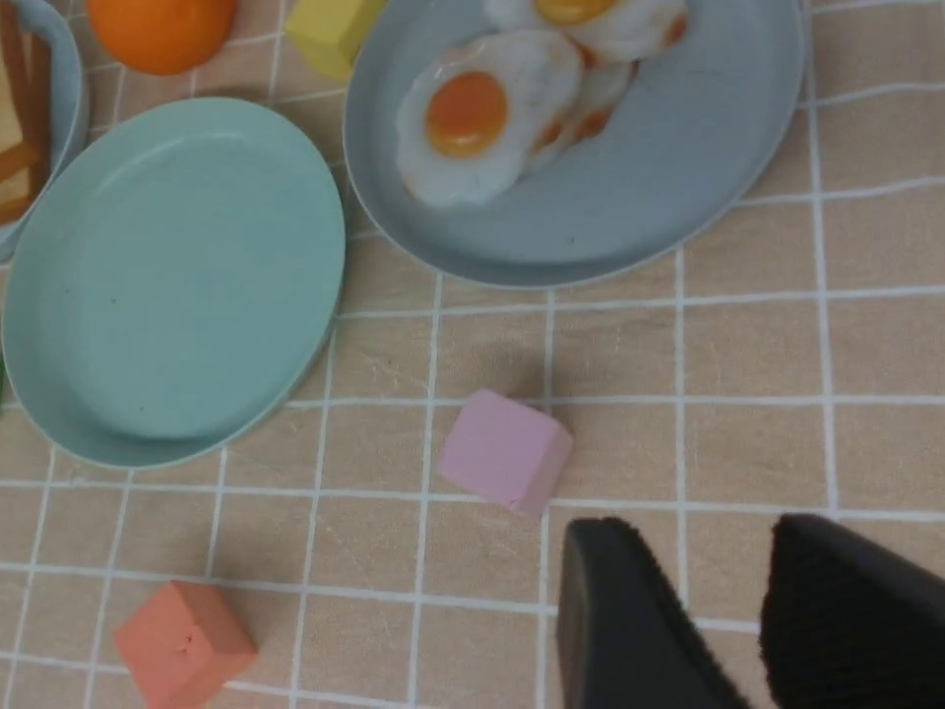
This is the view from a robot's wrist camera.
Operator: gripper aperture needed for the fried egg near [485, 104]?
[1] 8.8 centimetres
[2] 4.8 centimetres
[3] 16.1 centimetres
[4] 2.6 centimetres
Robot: [1] 8.8 centimetres
